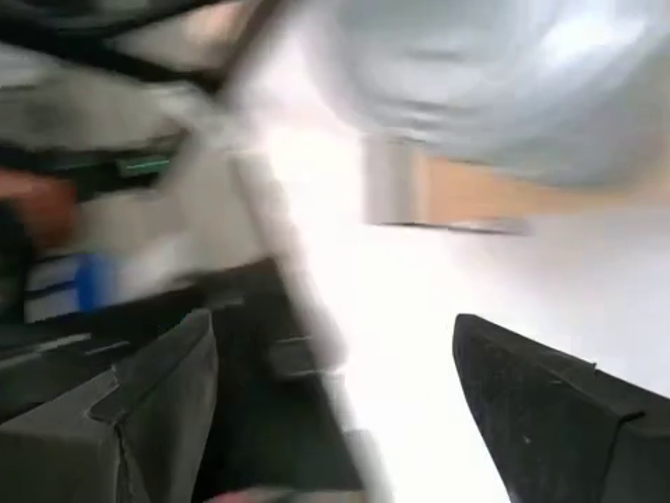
Looking through the camera, the spot at 546,419 is about 7.5cm away.
Along the camera's viewing axis, the spot at 444,236 is 46.9cm out.
The depth of the spot at 634,411 is 6.4cm.
The direct distance between the spot at 444,236 and the spot at 409,380 works out to 15.9cm.
The camera is separated from the spot at 531,203 by 26.2cm.
The depth of the spot at 409,380 is 49.3cm.
The distance from the camera to the spot at 508,215 comes out to 27.0cm.
The depth of the spot at 475,404 is 9.7cm.
